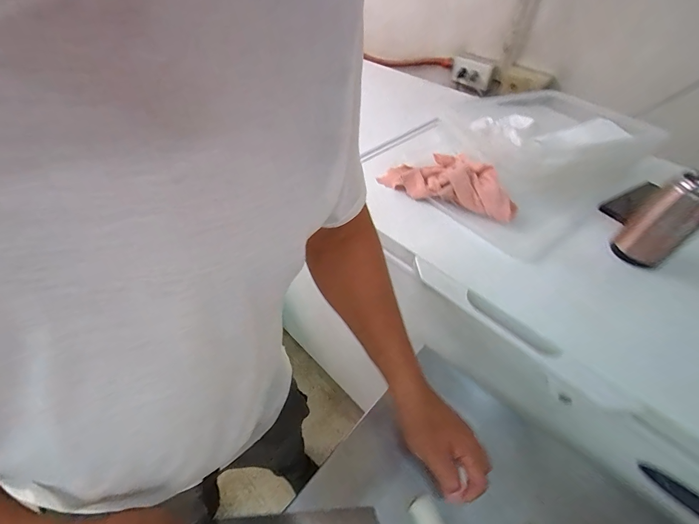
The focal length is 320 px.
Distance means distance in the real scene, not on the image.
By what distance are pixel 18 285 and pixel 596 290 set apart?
0.66m

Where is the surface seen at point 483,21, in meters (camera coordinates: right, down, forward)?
(0.437, -0.784, 1.064)

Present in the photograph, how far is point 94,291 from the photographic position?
0.526 ft

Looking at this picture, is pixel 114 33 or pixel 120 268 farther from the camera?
pixel 120 268

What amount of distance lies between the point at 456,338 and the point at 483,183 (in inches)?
10.72

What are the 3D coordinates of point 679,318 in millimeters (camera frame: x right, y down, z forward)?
(484, 84, 479)

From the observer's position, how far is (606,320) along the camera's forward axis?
53.9 centimetres

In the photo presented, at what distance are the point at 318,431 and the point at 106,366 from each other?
121.9 centimetres

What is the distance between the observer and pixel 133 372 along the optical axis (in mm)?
197

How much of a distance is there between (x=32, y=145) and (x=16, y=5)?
1.74 inches

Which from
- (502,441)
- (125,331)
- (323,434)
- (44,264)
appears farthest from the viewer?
(323,434)

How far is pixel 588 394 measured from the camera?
0.37 metres

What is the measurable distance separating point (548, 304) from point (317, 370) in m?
1.06

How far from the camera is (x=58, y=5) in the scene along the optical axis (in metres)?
0.11

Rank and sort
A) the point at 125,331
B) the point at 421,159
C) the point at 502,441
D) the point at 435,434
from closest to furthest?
the point at 125,331 → the point at 435,434 → the point at 502,441 → the point at 421,159

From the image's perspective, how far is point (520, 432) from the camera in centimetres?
50.6

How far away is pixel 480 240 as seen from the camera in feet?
1.76

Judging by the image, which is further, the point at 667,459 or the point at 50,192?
the point at 667,459

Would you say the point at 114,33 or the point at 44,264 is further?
the point at 44,264

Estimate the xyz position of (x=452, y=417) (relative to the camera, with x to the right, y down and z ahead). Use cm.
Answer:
(12.0, 18.3, 37.5)

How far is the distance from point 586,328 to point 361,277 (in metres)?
0.44

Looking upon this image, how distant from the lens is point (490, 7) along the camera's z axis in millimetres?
1028

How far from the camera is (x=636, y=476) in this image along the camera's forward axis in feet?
1.38
